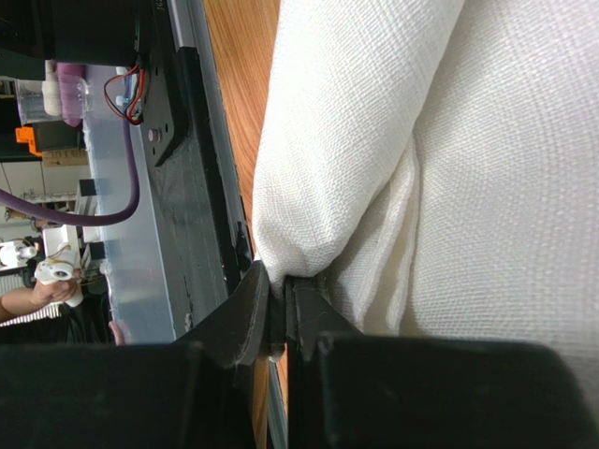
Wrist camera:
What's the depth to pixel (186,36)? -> approximately 9.8 in
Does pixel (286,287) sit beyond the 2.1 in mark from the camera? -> yes
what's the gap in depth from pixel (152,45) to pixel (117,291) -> approximately 13.4 in
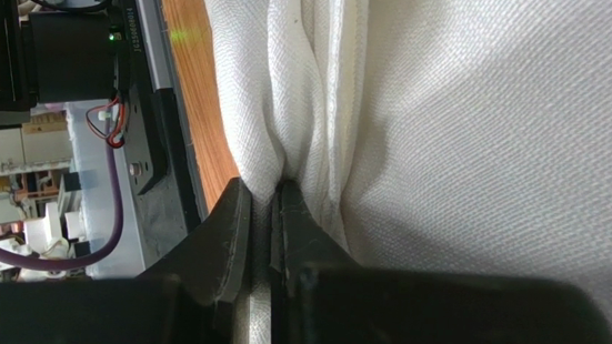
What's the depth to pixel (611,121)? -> approximately 3.1 in
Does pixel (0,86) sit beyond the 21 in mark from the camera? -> no
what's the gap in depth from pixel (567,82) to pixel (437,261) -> approximately 1.2 in
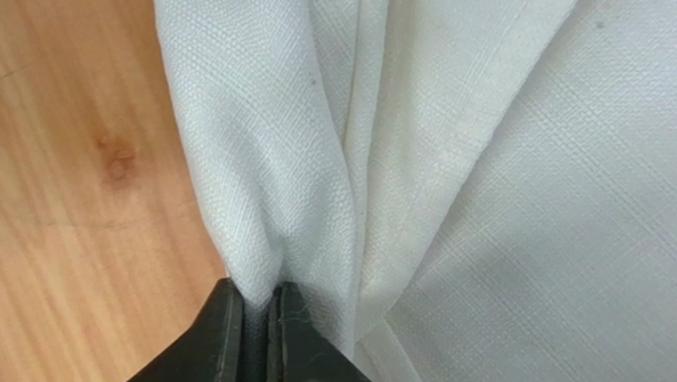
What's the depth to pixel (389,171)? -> approximately 5.8 in
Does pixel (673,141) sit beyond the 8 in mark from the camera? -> no
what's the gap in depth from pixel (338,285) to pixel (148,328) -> approximately 1.1 in
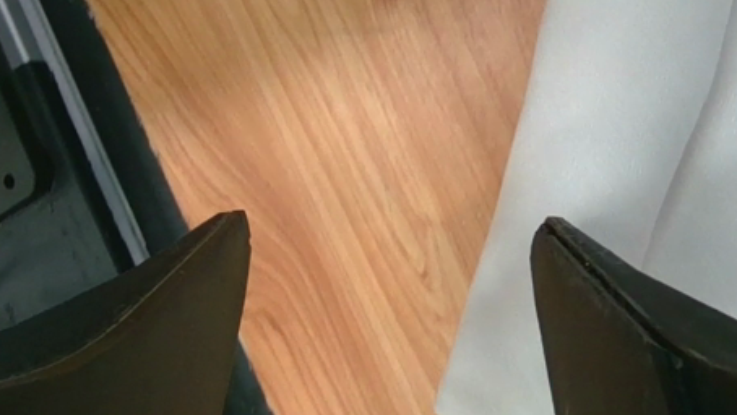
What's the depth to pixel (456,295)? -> approximately 9.2 in
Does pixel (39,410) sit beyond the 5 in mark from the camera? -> no
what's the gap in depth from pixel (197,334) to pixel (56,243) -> approximately 7.2 in
